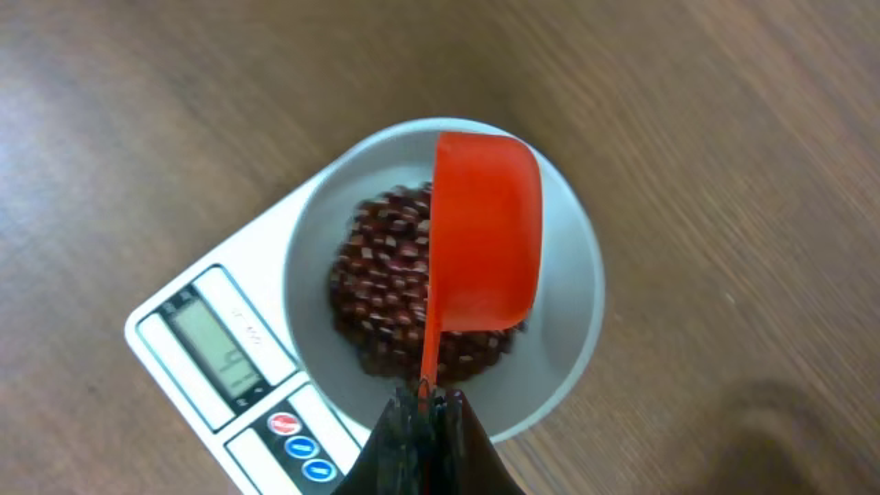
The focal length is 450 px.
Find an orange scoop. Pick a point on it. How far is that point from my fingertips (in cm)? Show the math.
Where the fingertips would meet: at (435, 410), depth ≈ 9.5 cm
Orange scoop: at (484, 255), depth ≈ 11.2 cm
Ahead = object depth - fingertip depth = 11.2 - 9.5 = 1.7 cm
Right of the fingertips ≈ 1.2 cm
Down from the fingertips ≈ -3.3 cm
Total distance = √(ahead² + right² + down²) = √(1.7² + 1.2² + (-3.3)²) = 3.9 cm
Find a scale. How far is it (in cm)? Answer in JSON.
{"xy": [206, 330], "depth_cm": 22.0}
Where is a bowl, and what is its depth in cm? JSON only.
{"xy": [514, 392], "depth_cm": 18.4}
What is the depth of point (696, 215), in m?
0.27
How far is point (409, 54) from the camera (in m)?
0.26
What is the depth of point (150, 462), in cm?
23.1
